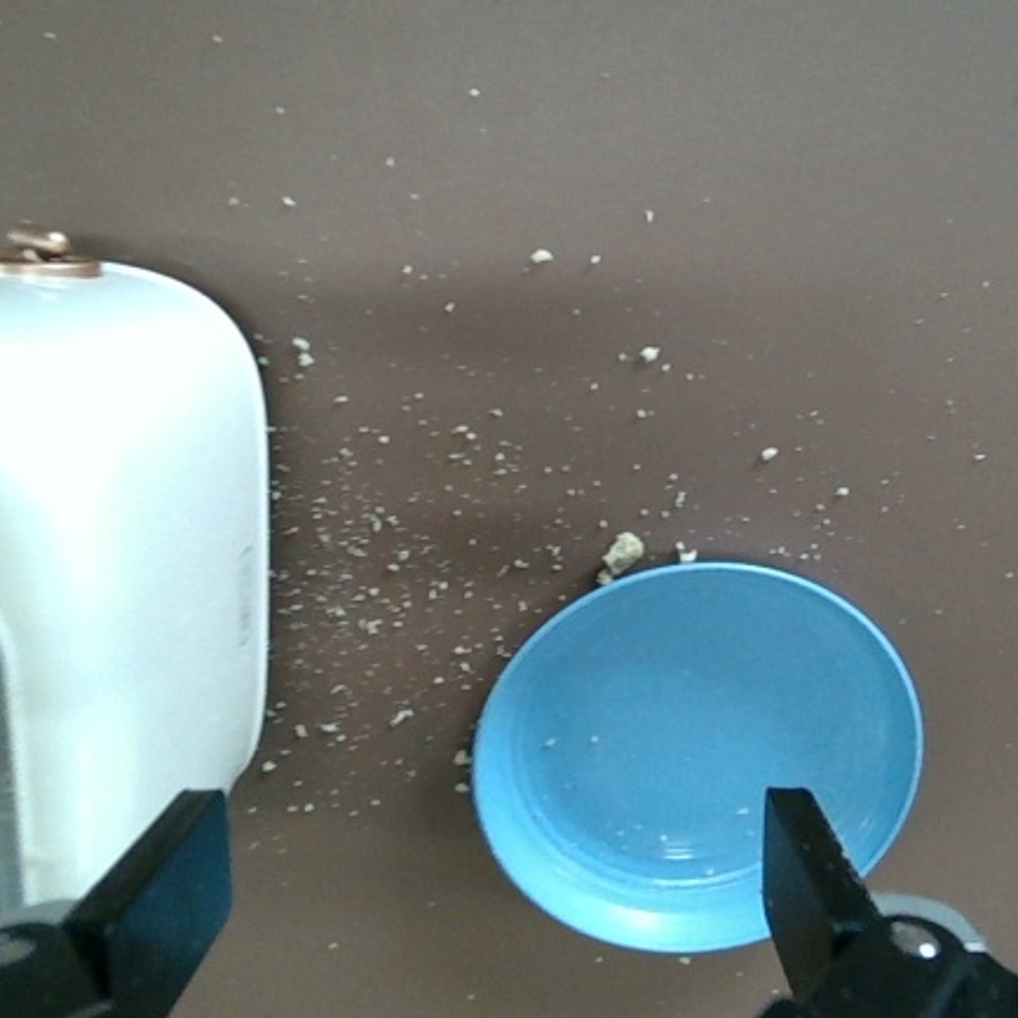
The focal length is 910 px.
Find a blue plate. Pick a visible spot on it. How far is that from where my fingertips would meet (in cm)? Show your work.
Where the fingertips would meet: at (499, 808), depth ≈ 16.4 cm
Blue plate: at (700, 751), depth ≈ 41.6 cm
Forward = object depth − fingertip depth = 41.6 − 16.4 = 25.2 cm
Right of the fingertips ≈ 7.6 cm
Down from the fingertips ≈ 6.9 cm
Total distance = √(forward² + right² + down²) = √(25.2² + 7.6² + 6.9²) = 27.2 cm
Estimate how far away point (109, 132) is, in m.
0.333
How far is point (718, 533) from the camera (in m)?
0.392
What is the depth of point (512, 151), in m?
0.343
